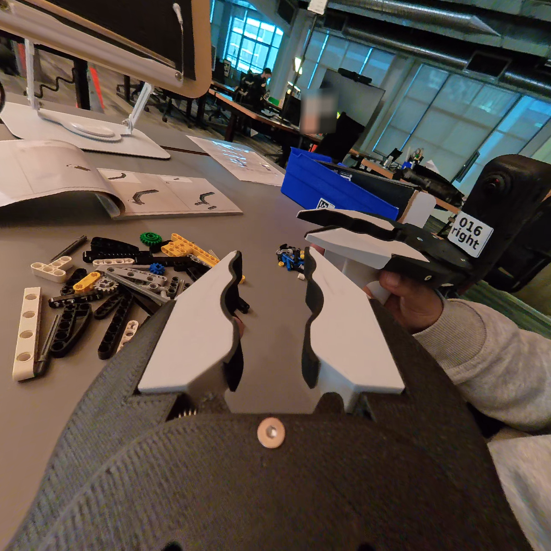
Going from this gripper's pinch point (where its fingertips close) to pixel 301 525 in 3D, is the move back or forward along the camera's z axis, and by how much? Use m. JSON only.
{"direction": "back", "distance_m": 0.114}

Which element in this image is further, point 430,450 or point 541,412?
point 541,412

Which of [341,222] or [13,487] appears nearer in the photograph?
[13,487]

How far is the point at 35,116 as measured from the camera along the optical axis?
380mm

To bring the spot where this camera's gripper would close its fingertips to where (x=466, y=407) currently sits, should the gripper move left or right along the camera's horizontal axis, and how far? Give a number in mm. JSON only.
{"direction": "right", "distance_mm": 48}

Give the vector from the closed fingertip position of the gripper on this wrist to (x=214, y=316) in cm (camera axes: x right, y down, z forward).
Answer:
(-2.3, 3.0, -6.7)

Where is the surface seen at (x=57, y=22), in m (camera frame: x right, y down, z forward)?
(-0.252, -0.293, 0.267)

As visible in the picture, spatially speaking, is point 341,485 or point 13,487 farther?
point 13,487

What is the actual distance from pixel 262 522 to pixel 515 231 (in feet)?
0.86

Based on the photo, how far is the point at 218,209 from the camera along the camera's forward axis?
0.38 m

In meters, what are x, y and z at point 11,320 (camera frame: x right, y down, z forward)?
(-0.173, 0.029, 0.152)

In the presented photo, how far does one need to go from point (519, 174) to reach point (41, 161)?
434mm

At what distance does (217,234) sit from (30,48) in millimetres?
325

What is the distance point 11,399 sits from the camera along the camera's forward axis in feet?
0.41

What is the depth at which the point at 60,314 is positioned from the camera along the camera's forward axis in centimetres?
16.6

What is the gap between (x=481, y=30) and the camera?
11.298 ft

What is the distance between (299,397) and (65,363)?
162 millimetres

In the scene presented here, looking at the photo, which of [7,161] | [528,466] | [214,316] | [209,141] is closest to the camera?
[214,316]

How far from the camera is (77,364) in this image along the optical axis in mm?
147

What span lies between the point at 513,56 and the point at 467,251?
20.907 feet

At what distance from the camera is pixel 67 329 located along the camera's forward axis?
15.3cm

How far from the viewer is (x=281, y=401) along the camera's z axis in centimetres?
17.9

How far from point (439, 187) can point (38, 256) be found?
1.80m

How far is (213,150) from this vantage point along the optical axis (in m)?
0.64

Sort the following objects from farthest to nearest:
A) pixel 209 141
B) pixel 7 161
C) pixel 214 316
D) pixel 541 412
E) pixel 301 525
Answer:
pixel 209 141 > pixel 7 161 > pixel 541 412 > pixel 214 316 > pixel 301 525

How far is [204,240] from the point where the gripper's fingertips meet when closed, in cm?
17.9

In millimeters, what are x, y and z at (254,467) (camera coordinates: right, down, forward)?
(-4, 38, 45)
